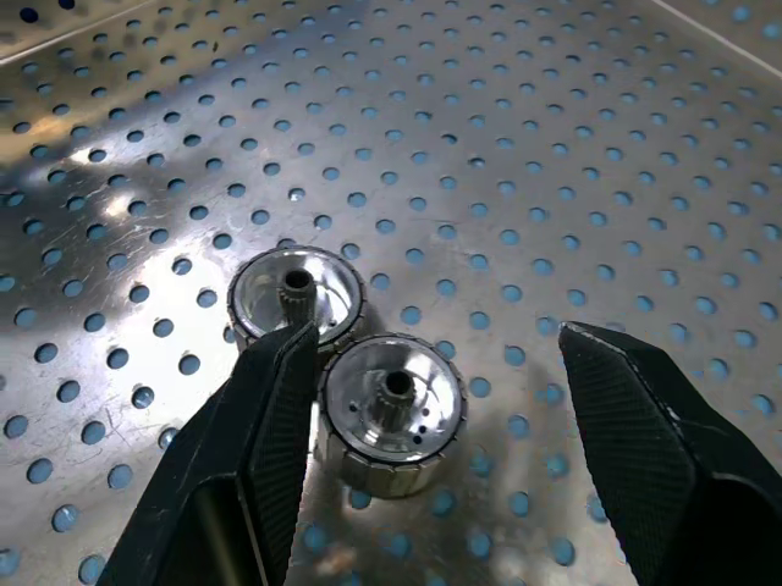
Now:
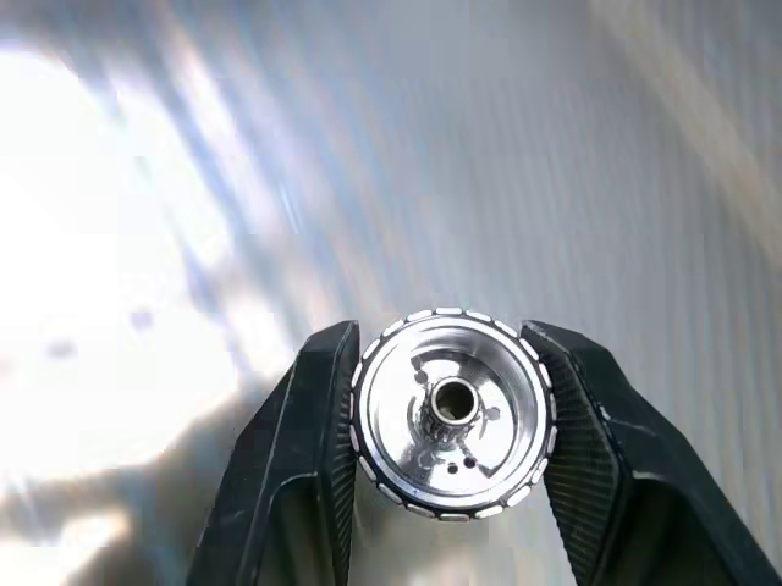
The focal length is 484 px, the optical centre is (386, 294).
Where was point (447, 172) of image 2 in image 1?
[400, 104]
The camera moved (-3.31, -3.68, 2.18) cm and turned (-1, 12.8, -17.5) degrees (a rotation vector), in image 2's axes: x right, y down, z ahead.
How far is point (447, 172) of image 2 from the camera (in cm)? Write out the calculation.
Match in image 1: (400, 104)
Lens distortion: small
Corrected for the turn = (400, 104) rotated by (1, -12.8, 17.5) degrees = (351, 90)
Parallax in x = 351 - 447 = -96 px
Pixels from centre = 351 - 386 = -35 px
Depth = (focal length * move right - pixels from centre * move ahead) / parallax = (484 * (-3.31) - (-35) * 2.18) / (-96) = (-1602.04 - (-76.3)) / (-96) = -1525.74 / (-96) = 15.9 cm
